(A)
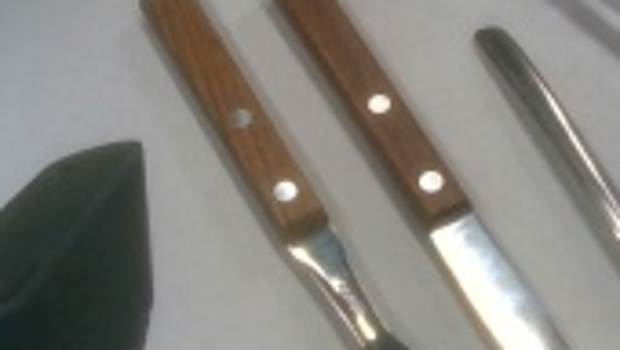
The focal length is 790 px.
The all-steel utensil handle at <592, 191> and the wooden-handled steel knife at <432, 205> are 0.042 m apart.
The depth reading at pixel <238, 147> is 0.209 m.
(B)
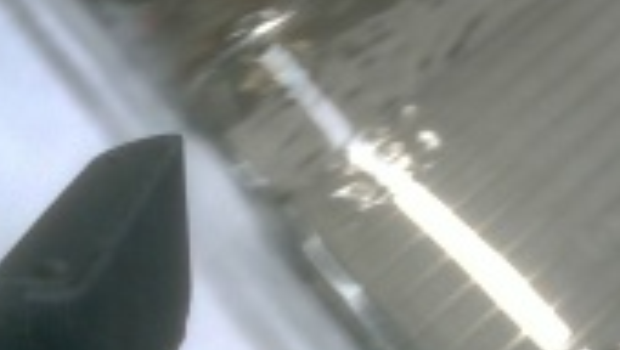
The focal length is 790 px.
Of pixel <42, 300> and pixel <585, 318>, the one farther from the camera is pixel <585, 318>.
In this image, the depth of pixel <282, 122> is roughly 0.258 m.
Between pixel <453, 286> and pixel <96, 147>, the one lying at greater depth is pixel <96, 147>.
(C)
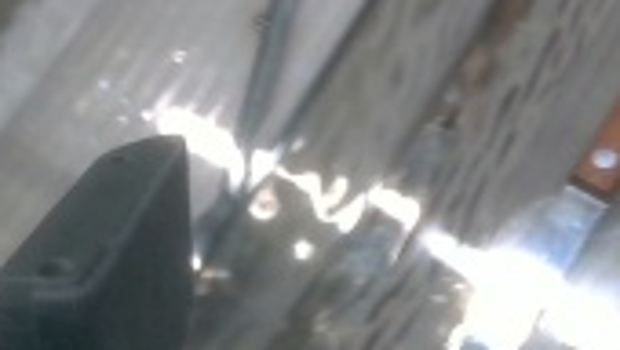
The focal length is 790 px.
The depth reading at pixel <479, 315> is 0.220 m.
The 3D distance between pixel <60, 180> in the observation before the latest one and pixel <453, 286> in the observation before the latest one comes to 0.131 m.
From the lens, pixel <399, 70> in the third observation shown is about 0.210 m away.
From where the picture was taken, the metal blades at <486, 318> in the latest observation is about 0.219 m away.
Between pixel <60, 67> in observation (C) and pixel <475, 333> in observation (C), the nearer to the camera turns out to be pixel <475, 333> in observation (C).
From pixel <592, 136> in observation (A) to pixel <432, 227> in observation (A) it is 0.052 m.
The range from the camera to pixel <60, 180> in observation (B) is 0.263 m.
